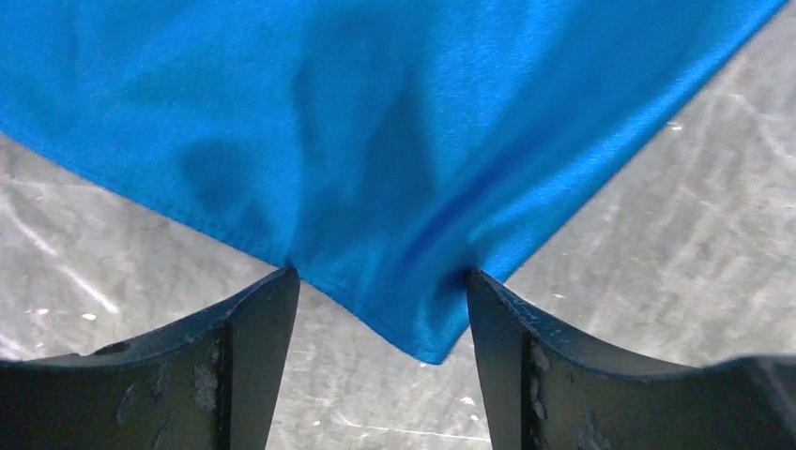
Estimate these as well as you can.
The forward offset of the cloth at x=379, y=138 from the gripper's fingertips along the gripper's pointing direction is 23 mm.
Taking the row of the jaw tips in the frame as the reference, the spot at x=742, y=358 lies below it.
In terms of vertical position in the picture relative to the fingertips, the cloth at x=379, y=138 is further up.
